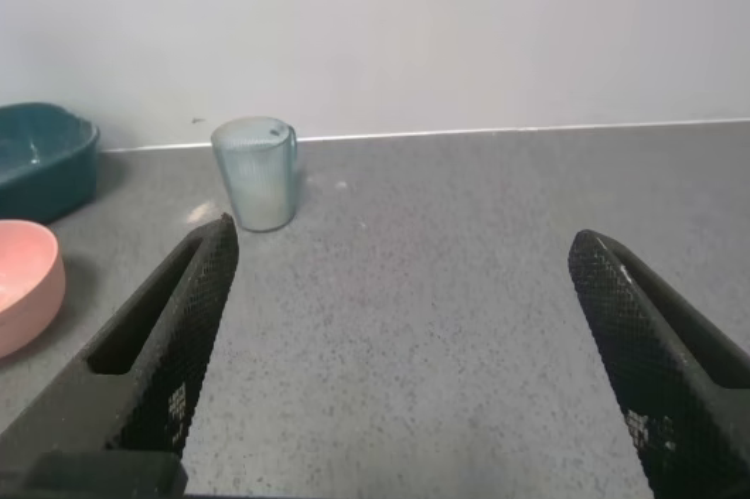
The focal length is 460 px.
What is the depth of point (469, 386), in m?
0.381
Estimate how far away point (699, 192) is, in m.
0.602
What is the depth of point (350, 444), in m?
0.344
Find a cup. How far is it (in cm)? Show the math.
Location: (249, 133)
Endpoints: (254, 118), (254, 231)
Size in pixels = 231 − 118 = 113 px
Actual size ≈ 12.9 cm
Distance = focal length × actual size ÷ size in pixels = 460 × 12.9 ÷ 113 = 52.5 cm
